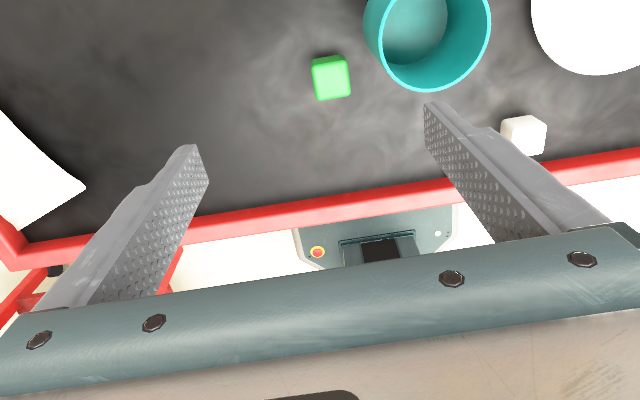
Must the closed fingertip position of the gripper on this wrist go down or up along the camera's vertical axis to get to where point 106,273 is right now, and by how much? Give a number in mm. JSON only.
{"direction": "down", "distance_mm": 52}

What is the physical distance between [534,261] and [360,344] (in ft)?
0.121

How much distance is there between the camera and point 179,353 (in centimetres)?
6.8

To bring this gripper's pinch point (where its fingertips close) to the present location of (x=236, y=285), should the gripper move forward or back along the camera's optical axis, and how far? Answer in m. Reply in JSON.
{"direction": "back", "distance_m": 0.125}

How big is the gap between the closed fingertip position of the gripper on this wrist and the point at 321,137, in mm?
235

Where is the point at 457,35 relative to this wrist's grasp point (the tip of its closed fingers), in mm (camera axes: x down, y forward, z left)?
(-120, 142, -130)

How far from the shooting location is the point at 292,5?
367mm

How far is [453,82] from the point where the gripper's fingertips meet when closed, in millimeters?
167

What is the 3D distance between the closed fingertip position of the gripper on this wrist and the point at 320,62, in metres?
0.192

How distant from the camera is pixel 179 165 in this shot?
179 mm

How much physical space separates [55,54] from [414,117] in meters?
0.379

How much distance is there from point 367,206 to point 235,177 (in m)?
0.163

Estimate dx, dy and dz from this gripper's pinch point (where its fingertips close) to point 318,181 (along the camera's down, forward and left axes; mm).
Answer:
(7, 260, -3)

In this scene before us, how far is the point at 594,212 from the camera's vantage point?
9.8 centimetres

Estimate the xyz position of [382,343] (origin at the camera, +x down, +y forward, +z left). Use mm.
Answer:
(24, 65, -11)

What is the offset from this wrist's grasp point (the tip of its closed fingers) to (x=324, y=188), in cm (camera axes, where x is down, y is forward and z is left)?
(1.6, 26.5, -1.0)

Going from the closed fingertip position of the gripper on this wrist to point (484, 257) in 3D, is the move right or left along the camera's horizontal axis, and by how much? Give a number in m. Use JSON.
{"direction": "right", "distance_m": 0.037}

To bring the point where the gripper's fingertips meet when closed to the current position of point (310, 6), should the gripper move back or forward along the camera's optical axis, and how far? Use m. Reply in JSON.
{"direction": "forward", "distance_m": 0.162}

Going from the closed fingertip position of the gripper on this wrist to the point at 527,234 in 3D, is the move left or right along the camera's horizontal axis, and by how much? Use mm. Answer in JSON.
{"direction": "right", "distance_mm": 62}

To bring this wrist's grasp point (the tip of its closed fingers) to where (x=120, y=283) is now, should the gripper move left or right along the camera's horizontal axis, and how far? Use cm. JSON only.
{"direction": "left", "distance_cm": 5.8}
